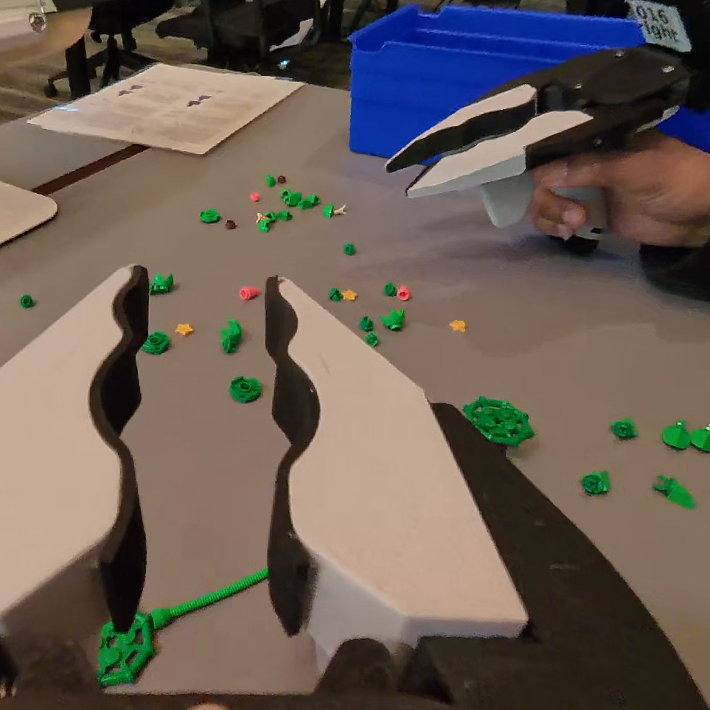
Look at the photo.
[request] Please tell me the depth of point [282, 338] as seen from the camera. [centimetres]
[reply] 12.6 centimetres
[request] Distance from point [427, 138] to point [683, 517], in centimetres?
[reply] 24.4 centimetres
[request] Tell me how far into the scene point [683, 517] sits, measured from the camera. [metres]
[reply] 0.290 metres
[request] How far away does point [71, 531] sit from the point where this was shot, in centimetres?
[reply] 6.7 centimetres
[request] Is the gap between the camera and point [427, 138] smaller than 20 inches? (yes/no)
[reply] yes
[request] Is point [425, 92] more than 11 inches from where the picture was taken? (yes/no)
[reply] yes
